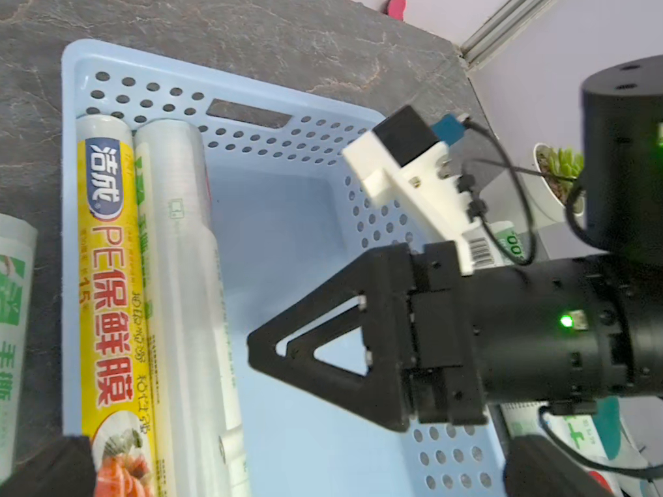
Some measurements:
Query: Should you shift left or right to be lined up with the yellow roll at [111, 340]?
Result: left
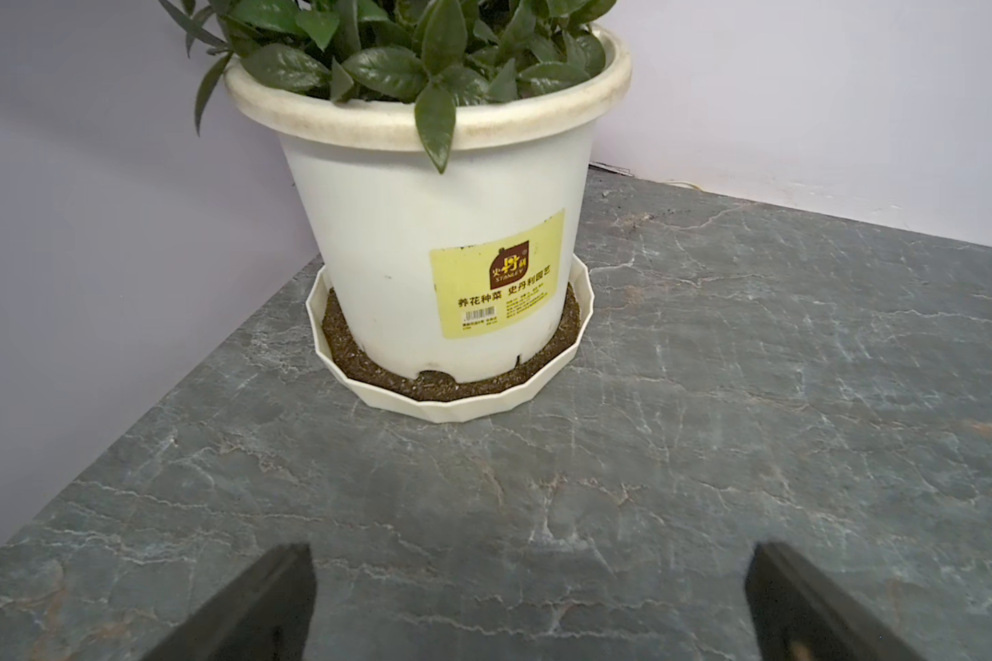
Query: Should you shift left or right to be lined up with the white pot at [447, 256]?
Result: left
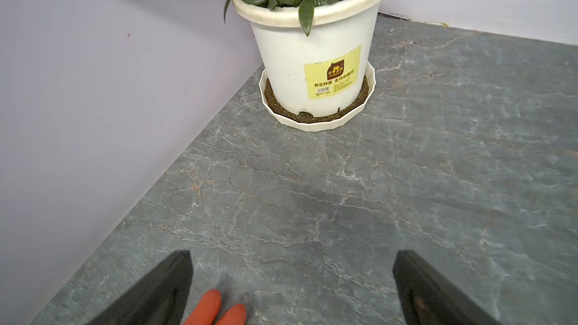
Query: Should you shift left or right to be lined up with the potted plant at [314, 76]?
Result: right
